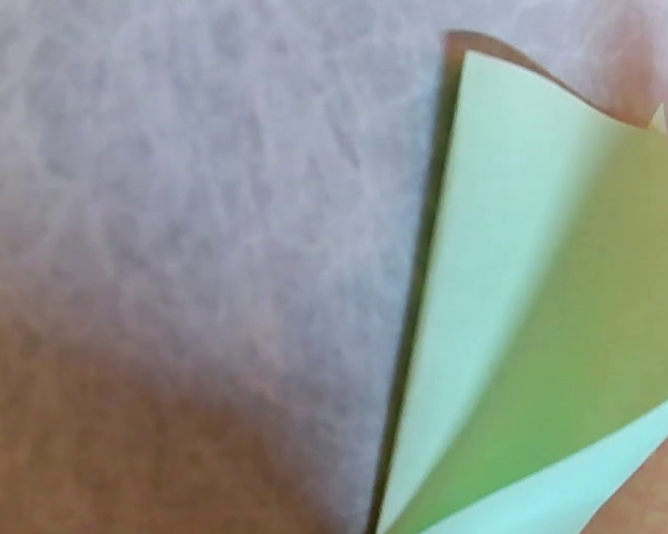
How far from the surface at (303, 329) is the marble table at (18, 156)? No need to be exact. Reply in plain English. Close to 4 cm.
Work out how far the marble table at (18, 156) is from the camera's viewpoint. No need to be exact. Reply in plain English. It's roughly 5 cm from the lens.
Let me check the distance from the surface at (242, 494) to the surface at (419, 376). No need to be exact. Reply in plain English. It's about 3 cm.
